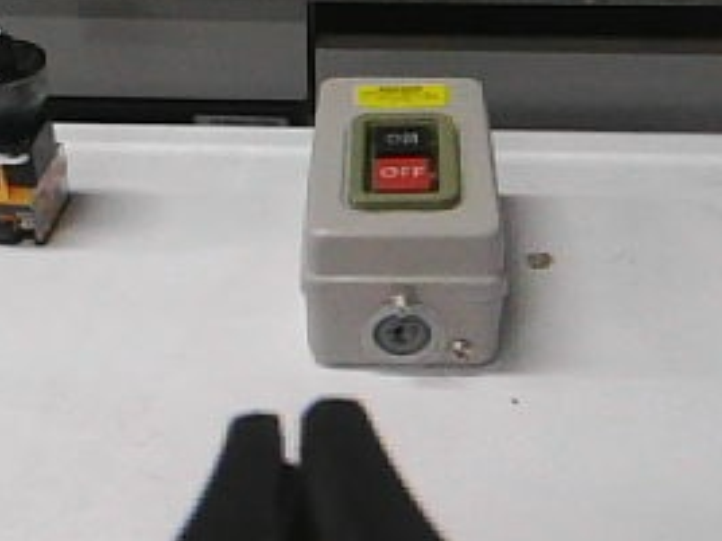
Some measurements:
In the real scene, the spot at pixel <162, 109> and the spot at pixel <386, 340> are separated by 0.190 m, point to point.
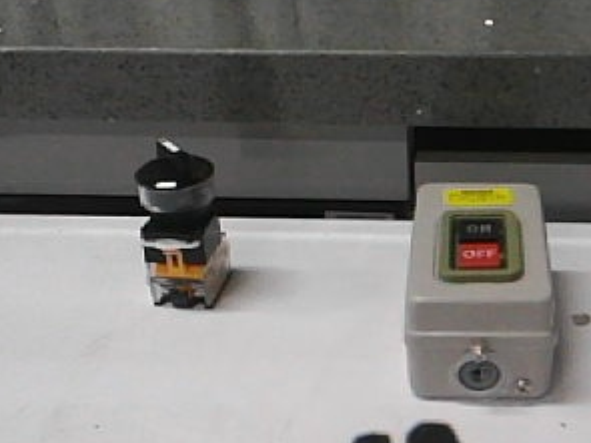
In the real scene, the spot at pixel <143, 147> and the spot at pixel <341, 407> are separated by 0.211 m, point to point.
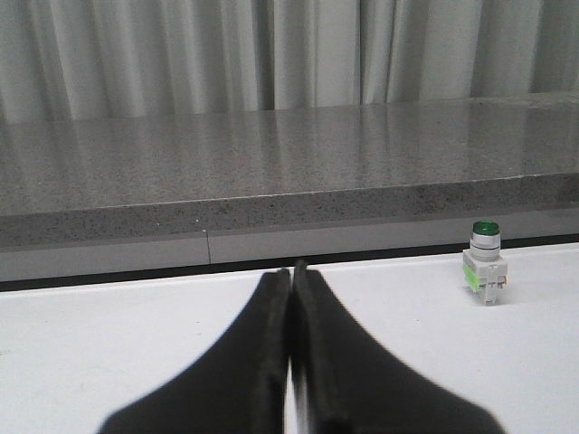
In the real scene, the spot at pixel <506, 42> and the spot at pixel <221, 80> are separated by 0.734 m, point to point.
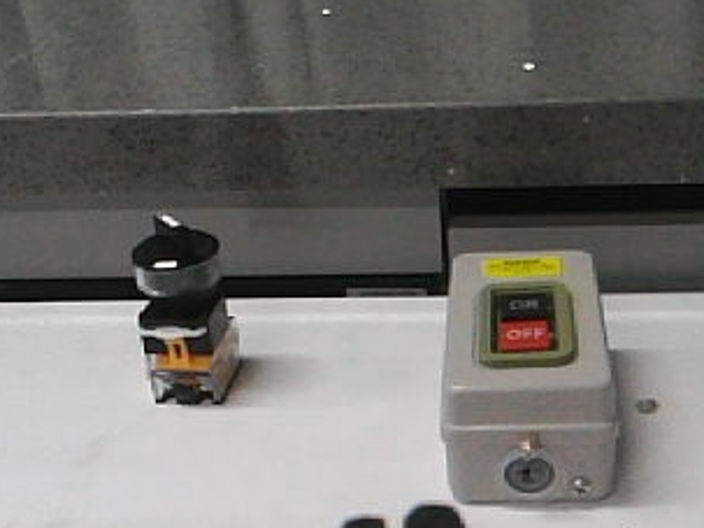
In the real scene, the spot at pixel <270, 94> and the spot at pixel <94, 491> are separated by 0.192 m, point to point.
